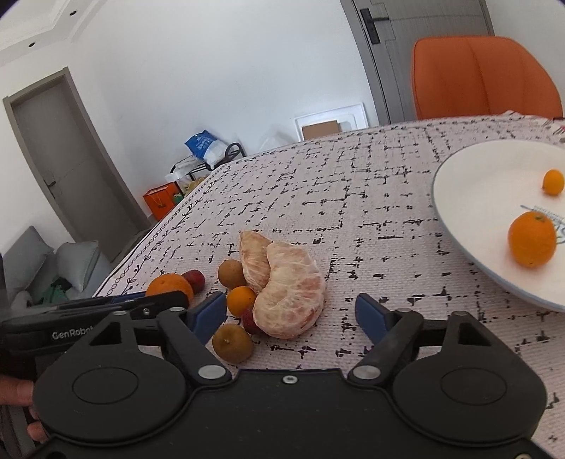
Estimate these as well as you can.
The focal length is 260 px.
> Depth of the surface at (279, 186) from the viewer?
353 mm
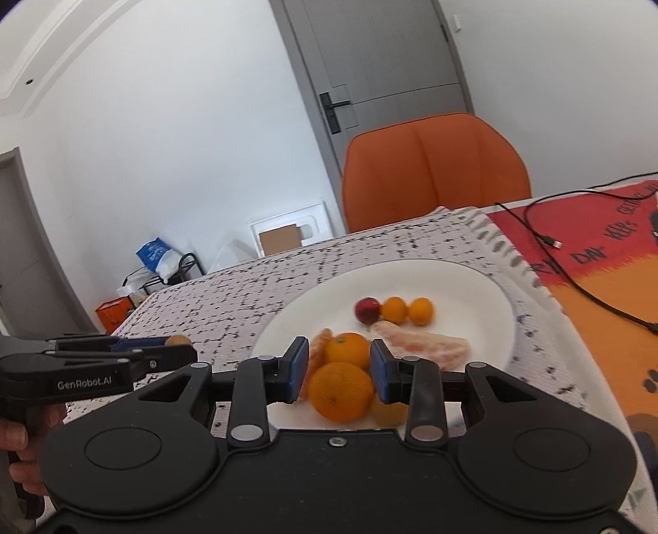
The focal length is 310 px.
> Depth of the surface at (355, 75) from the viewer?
1377 mm
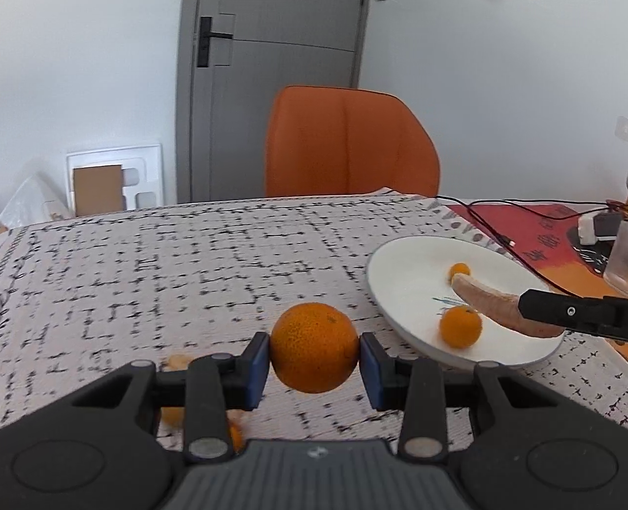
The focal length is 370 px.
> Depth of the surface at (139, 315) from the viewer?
291 mm
